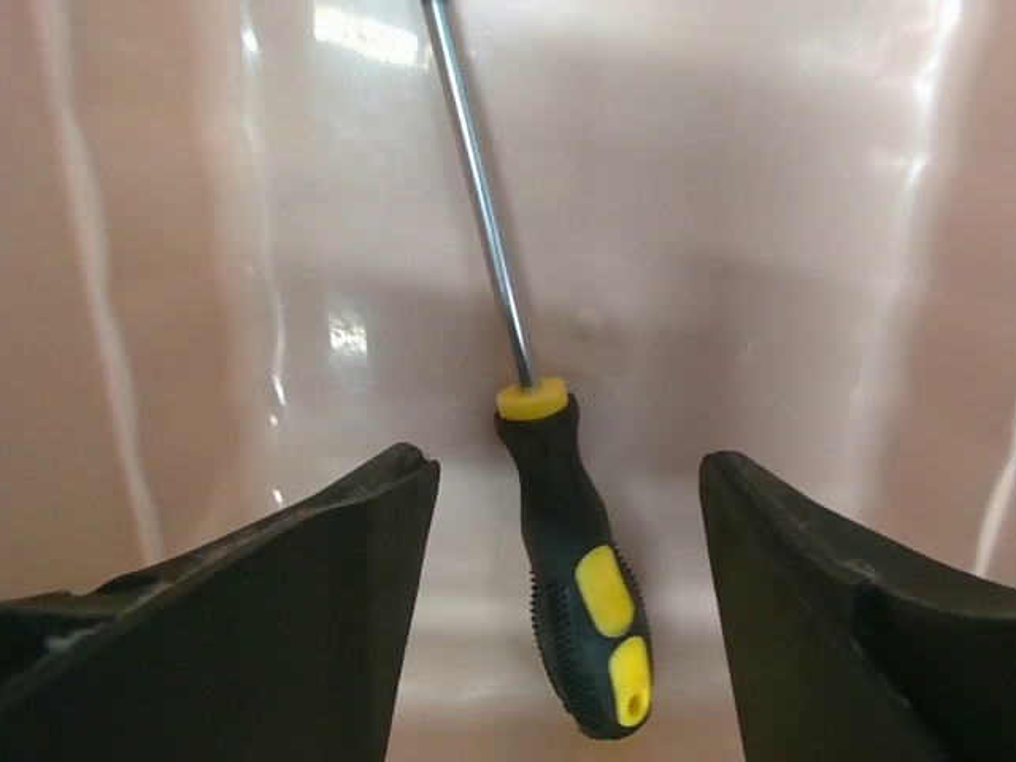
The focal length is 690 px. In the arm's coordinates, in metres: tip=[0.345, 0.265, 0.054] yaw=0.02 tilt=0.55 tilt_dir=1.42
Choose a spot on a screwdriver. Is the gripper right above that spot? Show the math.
Screwdriver: pixel (532, 400)
Going straight down, the gripper lands at: (560, 435)
Error right in the image ≈ -0.007 m
Error up in the image ≈ 0.008 m
Image right, in the arm's axes = (cos(yaw), sin(yaw)) = (cos(0.02), sin(0.02)) = (1.000, 0.020)
Image up, in the arm's axes = (-sin(yaw), cos(yaw)) = (-0.020, 1.000)
Move = error right * image right + error up * image up = -0.007 * (1.000, 0.020) + 0.008 * (-0.020, 1.000) = (-0.007, 0.008) m
New position = tip + move = (0.345, 0.265) + (-0.007, 0.008) = (0.338, 0.273) m
Length of the move = sqrt((-0.007)^2 + 0.008^2) = 0.011 m
Lined up (within 0.02 m)? 0.011 < 0.02, so yes
